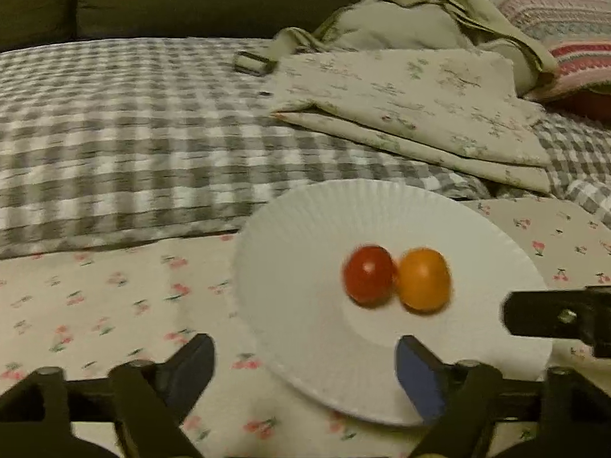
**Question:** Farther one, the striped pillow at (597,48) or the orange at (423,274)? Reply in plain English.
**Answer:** Between the striped pillow at (597,48) and the orange at (423,274), the one lying at greater depth is the striped pillow.

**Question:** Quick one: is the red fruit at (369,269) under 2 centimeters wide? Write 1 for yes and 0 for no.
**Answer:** 0

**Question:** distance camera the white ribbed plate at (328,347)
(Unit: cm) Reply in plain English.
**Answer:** From the lens, the white ribbed plate at (328,347) is about 24.2 centimeters away.

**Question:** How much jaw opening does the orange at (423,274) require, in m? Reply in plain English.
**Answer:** Side to side, the width of the orange at (423,274) is about 0.036 meters.

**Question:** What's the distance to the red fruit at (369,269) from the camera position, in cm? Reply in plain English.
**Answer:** The range from the camera to the red fruit at (369,269) is 27.2 centimeters.

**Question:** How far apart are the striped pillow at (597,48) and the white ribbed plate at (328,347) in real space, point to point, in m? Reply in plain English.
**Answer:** Measured in 3D, the distance from the striped pillow at (597,48) to the white ribbed plate at (328,347) is 0.587 meters.

